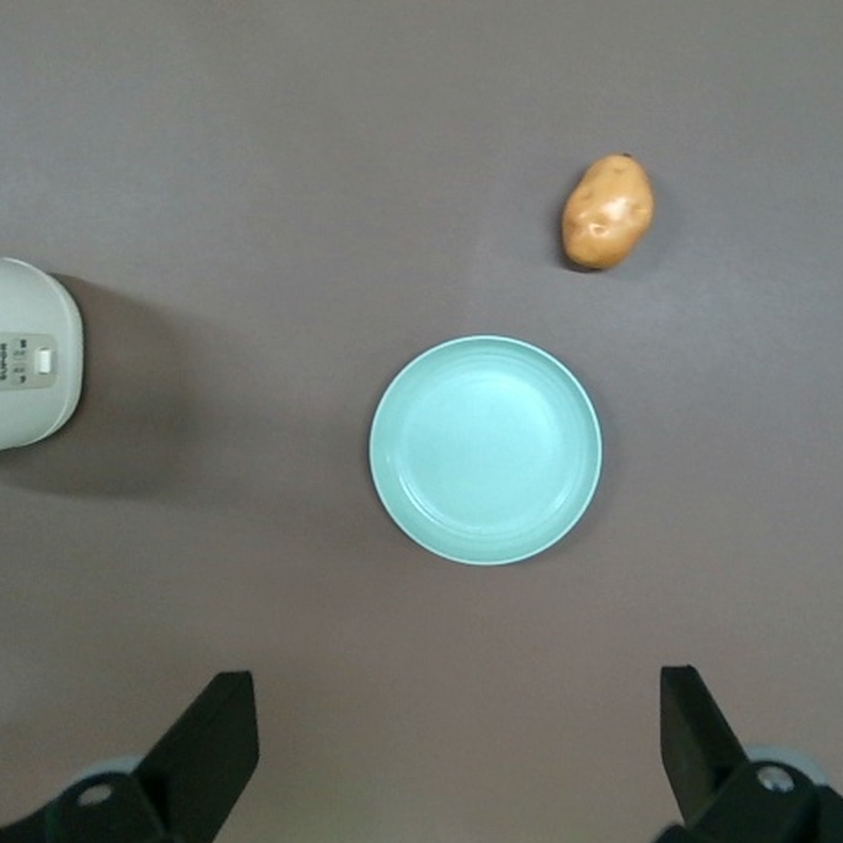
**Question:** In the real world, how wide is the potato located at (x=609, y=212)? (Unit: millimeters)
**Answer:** 64 mm.

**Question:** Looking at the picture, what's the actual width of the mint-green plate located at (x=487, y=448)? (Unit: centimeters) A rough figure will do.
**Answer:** 20 cm.

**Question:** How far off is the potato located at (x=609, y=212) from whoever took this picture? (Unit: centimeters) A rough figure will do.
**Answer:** 54 cm.

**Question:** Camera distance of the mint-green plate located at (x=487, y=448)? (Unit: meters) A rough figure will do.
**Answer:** 0.60 m.

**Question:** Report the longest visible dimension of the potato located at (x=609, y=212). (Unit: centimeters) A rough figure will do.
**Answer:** 9 cm.

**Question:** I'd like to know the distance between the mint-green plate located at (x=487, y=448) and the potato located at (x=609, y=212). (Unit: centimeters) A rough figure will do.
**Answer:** 22 cm.

